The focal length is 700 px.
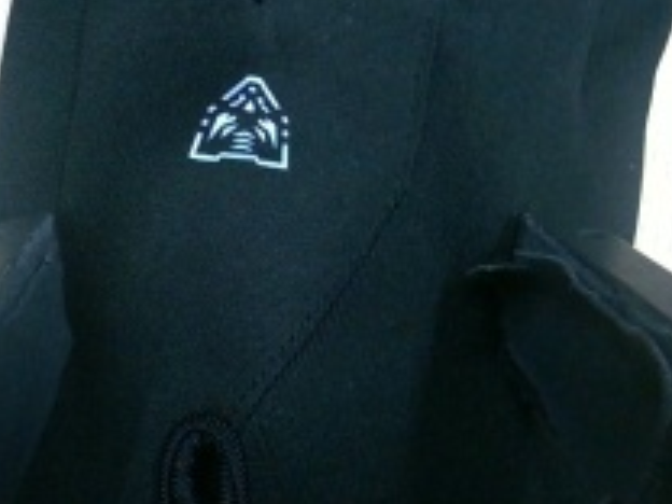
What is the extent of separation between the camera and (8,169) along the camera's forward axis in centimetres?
9.6

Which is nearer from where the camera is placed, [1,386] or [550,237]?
[1,386]

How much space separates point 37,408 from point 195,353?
21 millimetres

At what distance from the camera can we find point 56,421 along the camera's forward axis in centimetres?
9.0

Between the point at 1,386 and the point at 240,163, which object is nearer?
the point at 1,386

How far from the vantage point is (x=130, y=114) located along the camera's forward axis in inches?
3.76

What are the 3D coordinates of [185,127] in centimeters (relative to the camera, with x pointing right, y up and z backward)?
(-2.1, 1.7, -9.6)

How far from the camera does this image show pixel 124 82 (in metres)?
0.096

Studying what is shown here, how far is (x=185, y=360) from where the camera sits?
0.295ft

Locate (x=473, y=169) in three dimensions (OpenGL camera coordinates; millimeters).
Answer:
(18, 11, -101)

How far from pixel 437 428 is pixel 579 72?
56 mm

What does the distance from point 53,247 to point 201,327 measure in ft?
0.074

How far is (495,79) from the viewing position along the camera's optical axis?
0.339 ft

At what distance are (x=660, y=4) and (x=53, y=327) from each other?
0.103 meters

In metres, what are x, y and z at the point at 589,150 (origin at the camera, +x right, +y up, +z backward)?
(0.037, 0.015, -0.110)

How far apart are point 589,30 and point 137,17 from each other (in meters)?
0.067

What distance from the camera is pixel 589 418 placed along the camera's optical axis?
0.273ft

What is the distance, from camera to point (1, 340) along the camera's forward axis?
0.235 ft

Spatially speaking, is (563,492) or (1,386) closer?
(1,386)

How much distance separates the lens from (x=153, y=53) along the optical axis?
0.097 meters

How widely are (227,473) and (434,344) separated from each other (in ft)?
0.109
